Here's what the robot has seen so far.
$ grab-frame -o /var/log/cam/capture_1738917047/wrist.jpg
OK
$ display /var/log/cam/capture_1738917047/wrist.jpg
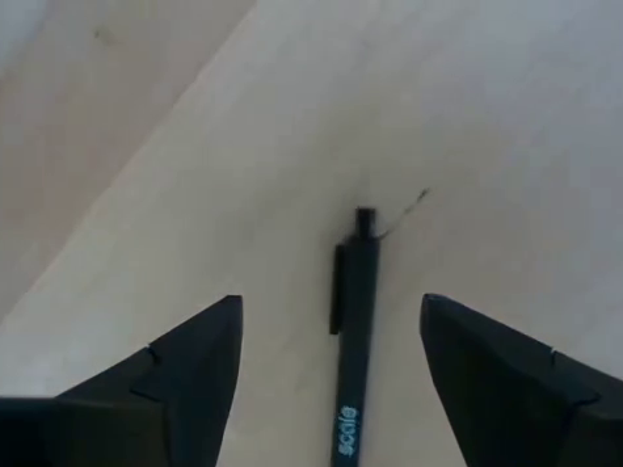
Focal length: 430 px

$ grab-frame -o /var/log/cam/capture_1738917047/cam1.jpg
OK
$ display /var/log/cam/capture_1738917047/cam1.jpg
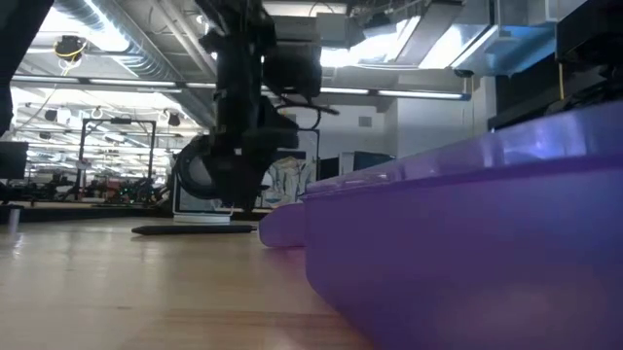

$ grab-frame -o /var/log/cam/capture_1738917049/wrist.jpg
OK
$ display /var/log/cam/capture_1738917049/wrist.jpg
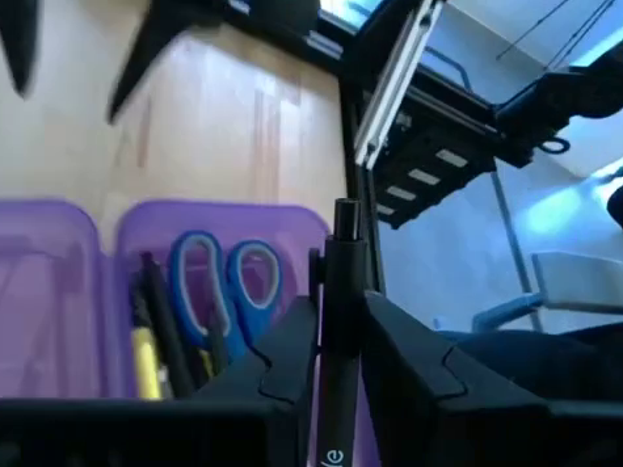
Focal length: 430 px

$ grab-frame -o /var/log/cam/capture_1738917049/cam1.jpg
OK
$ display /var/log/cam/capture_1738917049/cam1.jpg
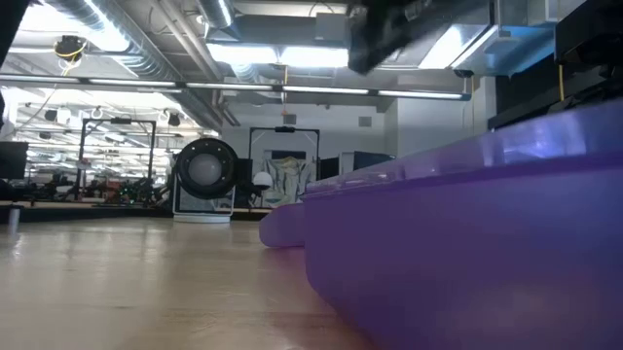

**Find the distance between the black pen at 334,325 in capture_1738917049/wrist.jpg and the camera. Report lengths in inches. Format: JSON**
{"value_in": 3.9}

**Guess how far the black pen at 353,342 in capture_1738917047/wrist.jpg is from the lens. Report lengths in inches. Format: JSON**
{"value_in": 5.5}

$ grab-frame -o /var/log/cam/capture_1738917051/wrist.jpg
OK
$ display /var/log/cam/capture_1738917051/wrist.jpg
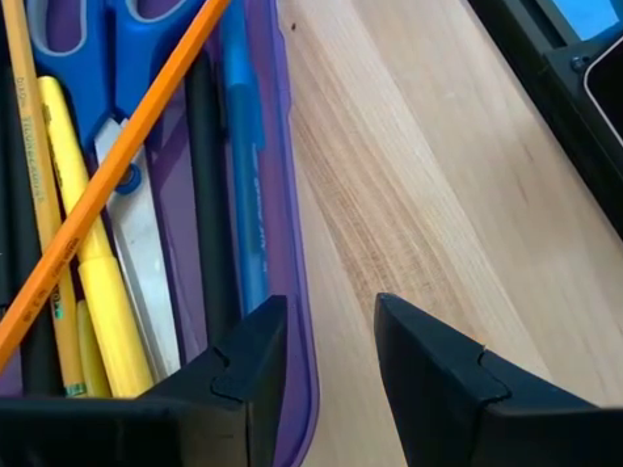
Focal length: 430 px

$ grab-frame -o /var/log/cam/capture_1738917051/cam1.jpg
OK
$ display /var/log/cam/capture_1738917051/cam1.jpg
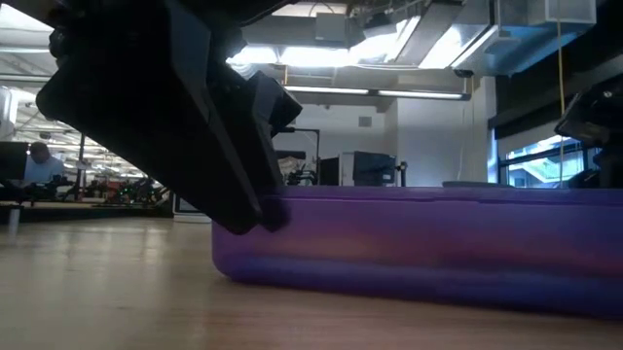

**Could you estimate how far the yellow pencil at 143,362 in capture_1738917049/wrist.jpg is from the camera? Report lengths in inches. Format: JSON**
{"value_in": 8.5}

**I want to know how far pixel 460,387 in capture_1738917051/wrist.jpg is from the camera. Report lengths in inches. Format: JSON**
{"value_in": 2.5}

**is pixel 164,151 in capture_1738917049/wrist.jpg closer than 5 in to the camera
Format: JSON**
{"value": false}

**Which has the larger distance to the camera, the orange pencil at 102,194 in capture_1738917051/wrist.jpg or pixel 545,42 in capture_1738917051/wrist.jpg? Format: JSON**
{"value": "pixel 545,42 in capture_1738917051/wrist.jpg"}

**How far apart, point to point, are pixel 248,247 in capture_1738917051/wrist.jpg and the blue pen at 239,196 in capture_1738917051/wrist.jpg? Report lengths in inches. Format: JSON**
{"value_in": 0.7}

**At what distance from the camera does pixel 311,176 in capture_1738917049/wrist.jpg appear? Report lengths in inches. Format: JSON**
{"value_in": 14.4}

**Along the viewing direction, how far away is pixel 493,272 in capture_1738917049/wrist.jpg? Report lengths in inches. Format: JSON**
{"value_in": 79.2}

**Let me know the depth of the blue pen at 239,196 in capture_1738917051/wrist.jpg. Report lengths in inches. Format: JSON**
{"value_in": 5.2}

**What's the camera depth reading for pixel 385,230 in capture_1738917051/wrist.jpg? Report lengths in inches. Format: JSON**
{"value_in": 6.0}

